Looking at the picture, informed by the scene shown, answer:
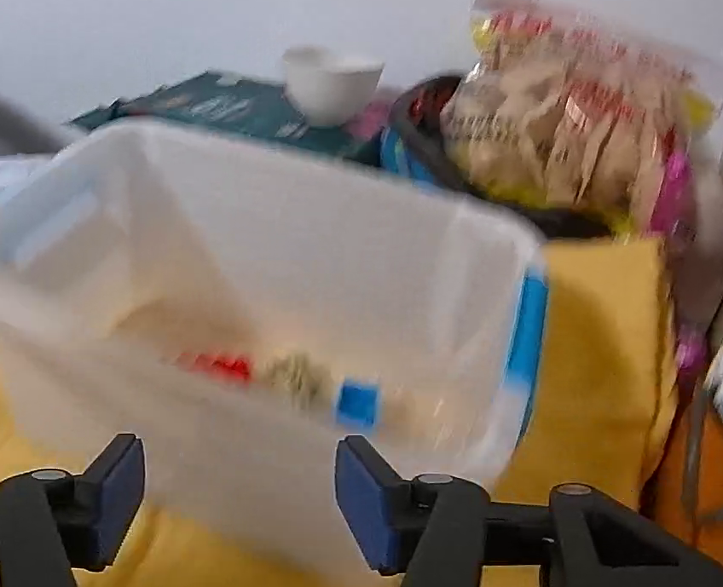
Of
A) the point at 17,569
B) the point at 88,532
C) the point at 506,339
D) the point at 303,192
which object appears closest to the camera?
the point at 17,569

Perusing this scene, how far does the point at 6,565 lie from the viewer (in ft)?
0.207

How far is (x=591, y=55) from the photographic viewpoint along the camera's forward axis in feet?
1.721

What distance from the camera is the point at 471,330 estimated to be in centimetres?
36.7

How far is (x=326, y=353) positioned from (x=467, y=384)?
0.100m

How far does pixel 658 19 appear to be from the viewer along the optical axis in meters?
0.562

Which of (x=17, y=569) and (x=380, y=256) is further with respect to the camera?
(x=380, y=256)

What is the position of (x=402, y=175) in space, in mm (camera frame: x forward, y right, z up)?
(550, 38, 103)

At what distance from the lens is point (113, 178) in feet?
1.225

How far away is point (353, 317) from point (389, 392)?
0.180 feet

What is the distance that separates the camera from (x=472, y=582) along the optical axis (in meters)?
0.071

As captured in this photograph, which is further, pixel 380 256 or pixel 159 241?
pixel 159 241

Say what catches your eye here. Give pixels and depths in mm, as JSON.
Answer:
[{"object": "white bowl", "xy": [331, 83], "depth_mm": 583}]

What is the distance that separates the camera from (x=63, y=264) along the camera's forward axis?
0.352 meters

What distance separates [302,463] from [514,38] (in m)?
0.490

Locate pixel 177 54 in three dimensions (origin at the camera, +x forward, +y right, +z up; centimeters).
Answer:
(76.7, -23.1, 31.6)

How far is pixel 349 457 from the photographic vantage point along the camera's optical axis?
0.424ft

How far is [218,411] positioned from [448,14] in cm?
56.2
